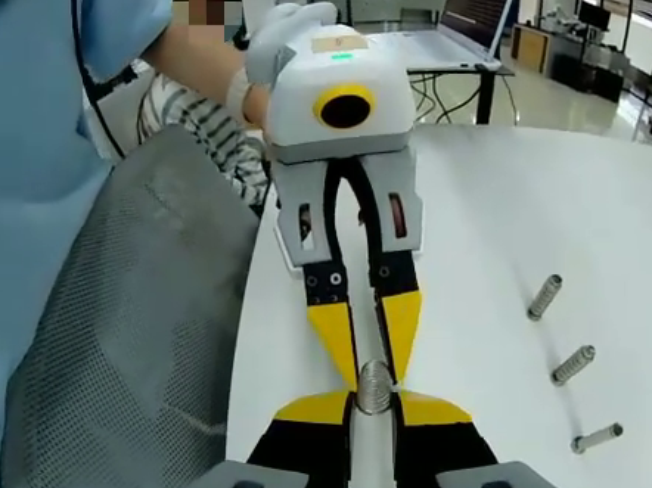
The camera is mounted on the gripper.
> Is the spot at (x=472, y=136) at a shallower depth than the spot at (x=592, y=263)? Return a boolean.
False
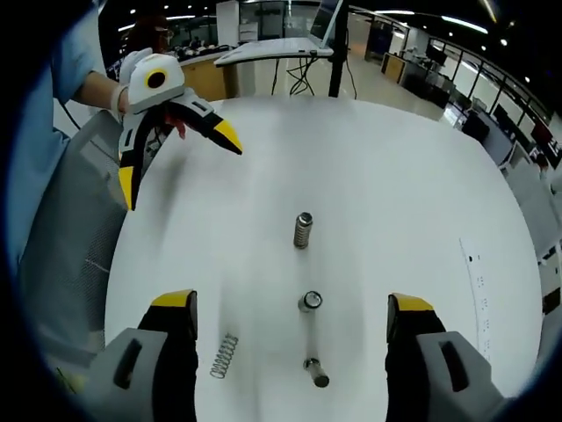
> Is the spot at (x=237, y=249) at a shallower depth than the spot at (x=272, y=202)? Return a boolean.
True
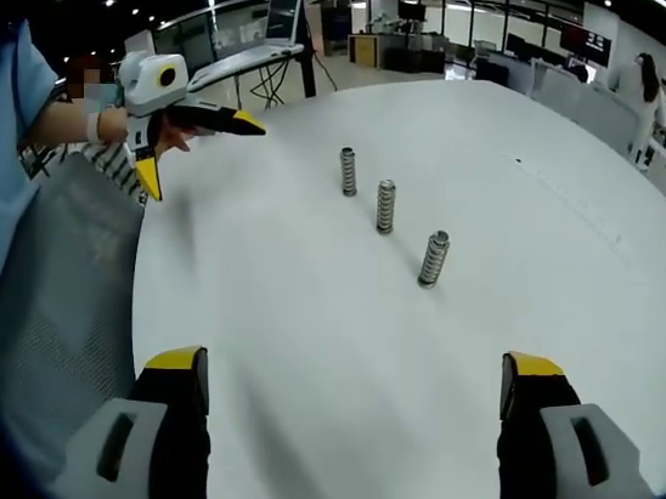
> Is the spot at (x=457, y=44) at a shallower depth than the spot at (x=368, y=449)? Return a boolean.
False
